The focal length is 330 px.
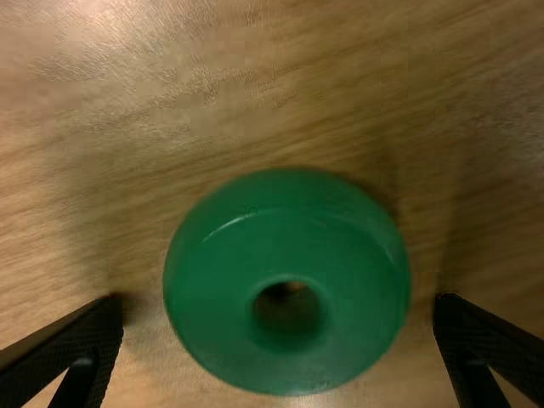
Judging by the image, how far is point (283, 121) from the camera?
7.6 centimetres

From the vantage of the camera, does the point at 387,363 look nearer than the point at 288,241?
No

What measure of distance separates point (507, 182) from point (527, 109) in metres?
0.02

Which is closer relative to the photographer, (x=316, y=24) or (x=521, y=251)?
(x=316, y=24)

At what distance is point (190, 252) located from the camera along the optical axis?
6.8cm

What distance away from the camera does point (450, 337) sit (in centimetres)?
7.6

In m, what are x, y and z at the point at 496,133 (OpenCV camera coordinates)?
(0.052, -0.016, 0.077)

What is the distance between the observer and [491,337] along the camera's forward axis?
6.5 centimetres

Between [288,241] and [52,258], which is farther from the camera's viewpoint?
[52,258]

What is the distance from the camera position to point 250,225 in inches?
2.57

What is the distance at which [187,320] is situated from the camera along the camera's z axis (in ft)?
0.24

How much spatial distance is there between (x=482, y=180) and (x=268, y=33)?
62mm

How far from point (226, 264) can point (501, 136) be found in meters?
0.07

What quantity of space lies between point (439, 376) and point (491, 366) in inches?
2.03

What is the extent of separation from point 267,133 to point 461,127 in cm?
4.5

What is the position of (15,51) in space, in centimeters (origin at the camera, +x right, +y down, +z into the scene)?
(-5.6, -3.2, 7.1)

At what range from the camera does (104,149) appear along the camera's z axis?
7.9 cm

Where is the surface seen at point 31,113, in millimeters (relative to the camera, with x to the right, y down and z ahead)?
(-56, -20, 76)

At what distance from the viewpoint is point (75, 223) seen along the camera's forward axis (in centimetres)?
8.6

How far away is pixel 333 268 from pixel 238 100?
4.2 centimetres

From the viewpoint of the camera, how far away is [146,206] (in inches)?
3.31
